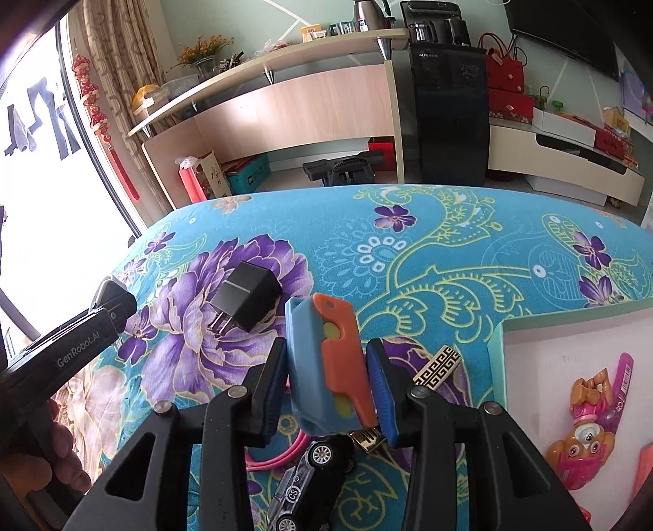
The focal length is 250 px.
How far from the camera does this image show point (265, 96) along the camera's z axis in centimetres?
104.7

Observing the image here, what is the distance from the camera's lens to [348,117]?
42.21 inches

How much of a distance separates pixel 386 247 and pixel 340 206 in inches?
3.63

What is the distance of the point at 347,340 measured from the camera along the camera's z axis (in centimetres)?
11.6

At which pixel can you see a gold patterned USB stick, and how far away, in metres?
[433, 368], 0.129 metres

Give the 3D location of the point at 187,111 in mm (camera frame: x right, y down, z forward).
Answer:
(-906, -1112, 1180)

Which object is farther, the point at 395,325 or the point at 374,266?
the point at 374,266

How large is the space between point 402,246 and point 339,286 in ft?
0.228

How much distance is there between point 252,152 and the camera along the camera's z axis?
1.342m

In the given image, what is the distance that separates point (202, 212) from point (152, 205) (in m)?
1.174

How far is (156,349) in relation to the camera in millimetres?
201

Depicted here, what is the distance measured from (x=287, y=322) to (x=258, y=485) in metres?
0.107

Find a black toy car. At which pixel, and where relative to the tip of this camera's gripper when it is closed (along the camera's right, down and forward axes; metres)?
[306,486], offset (-0.010, 0.061, -0.040)

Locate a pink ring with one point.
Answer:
(278, 458)

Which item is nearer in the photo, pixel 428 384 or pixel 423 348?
pixel 428 384

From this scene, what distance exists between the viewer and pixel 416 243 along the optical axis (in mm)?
216

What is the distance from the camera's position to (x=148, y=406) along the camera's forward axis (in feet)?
0.514

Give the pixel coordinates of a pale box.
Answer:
(500, 339)

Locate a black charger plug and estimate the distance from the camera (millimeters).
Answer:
(245, 300), 189 millimeters

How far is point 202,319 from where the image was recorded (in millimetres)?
216

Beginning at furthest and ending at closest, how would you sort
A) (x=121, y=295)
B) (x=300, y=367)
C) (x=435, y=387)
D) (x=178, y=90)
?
(x=178, y=90), (x=121, y=295), (x=435, y=387), (x=300, y=367)

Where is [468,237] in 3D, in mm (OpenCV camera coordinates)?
(136, -42, 207)
